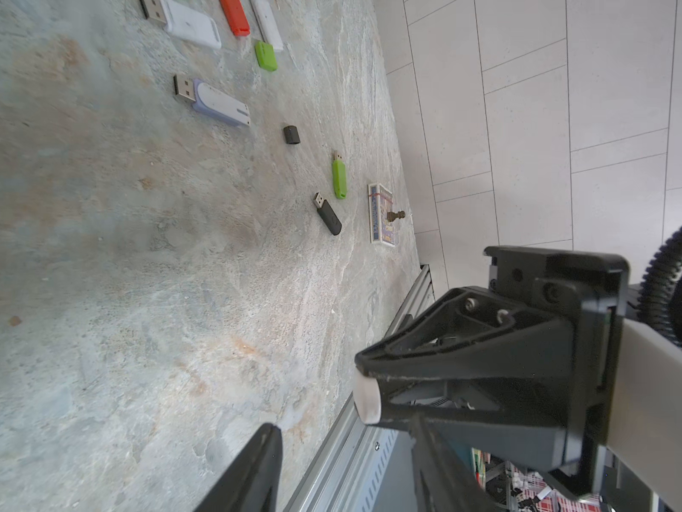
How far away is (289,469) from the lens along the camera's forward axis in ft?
0.787

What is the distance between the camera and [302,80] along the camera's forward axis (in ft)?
1.047

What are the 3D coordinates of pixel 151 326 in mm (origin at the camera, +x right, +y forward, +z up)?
(-106, 162, -37)

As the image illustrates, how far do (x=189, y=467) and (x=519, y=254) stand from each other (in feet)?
0.716

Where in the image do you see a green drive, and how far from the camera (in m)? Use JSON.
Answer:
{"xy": [339, 177], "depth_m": 0.355}

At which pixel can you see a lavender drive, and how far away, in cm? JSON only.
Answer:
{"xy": [216, 103], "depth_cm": 20.7}

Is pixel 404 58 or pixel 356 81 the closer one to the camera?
pixel 356 81

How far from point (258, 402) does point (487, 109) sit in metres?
0.618

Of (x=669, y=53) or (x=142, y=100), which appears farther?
(x=669, y=53)

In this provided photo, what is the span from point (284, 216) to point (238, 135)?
73 mm

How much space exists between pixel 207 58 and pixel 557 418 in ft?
0.949

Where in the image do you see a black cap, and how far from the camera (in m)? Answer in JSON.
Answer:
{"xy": [292, 134], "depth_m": 0.282}

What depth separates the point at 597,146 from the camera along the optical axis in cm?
51.3

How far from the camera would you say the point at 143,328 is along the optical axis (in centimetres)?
15.9

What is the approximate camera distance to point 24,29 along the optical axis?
0.435 ft

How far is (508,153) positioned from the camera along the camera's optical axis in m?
0.573

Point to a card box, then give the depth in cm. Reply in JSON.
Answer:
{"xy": [380, 214], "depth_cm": 42.9}

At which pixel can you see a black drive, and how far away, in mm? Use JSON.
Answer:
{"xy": [328, 216], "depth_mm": 322}

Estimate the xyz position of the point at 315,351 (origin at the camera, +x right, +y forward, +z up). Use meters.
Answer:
(-0.026, 0.288, -0.092)

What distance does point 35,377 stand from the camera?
0.398 feet

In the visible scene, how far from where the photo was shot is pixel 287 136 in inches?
11.12
